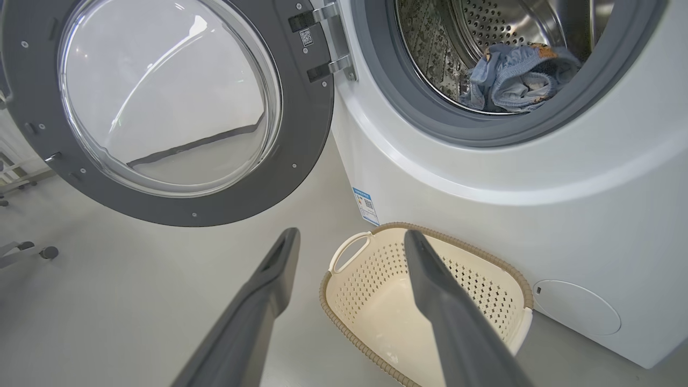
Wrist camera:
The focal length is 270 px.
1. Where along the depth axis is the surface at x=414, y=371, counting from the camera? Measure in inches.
The camera is 16.3 in from the surface at x=414, y=371.
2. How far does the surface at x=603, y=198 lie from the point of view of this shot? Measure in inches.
Approximately 9.5 in.
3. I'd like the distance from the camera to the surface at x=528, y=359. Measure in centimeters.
Looks like 36.1 cm.
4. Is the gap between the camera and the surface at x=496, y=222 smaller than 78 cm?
yes
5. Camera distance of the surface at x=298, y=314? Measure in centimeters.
That's 54.9 cm.
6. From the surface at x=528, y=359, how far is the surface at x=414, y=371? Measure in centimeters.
They're about 16.7 cm apart.
